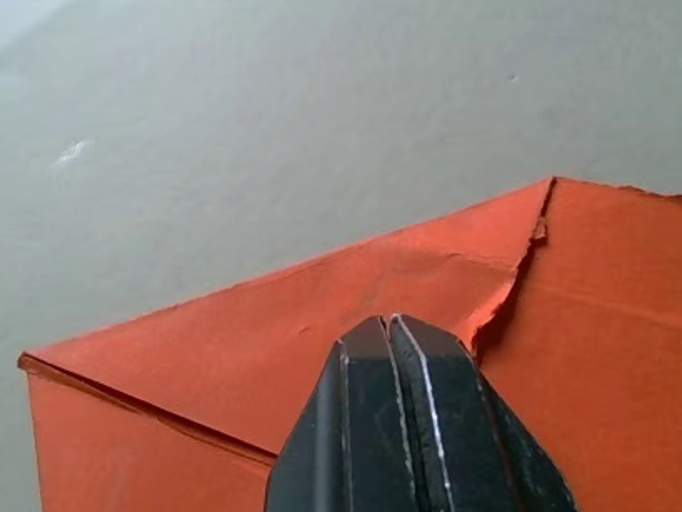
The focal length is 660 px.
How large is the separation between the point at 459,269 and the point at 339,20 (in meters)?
0.09

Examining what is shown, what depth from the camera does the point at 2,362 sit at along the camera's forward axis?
109 millimetres

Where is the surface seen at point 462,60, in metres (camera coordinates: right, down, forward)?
(0.028, -0.045, 0.156)

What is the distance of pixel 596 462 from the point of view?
9.0cm

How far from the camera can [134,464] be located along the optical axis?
0.313 ft

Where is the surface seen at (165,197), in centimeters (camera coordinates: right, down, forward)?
(-3.4, -1.1, 12.9)

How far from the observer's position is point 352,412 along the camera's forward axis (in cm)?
6.6

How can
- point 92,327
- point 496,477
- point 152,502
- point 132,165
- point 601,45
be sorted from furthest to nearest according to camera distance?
point 601,45 > point 132,165 > point 92,327 > point 152,502 > point 496,477

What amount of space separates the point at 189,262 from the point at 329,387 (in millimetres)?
51

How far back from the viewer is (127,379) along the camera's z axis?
0.10m

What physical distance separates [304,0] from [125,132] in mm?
64

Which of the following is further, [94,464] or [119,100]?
[119,100]

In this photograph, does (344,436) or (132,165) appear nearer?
(344,436)

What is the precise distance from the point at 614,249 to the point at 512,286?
0.02m

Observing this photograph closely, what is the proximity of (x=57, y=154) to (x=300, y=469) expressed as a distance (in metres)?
0.10

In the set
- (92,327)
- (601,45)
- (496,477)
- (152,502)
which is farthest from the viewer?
(601,45)

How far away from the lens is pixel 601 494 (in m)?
0.09

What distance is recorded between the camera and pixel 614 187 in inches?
4.89

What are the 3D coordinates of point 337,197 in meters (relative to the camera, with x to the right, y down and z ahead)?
(-0.001, -0.011, 0.127)

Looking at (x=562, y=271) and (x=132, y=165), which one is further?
(x=132, y=165)

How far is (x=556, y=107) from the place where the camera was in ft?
0.47

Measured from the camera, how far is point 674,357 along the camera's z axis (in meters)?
0.10

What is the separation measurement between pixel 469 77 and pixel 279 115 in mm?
44
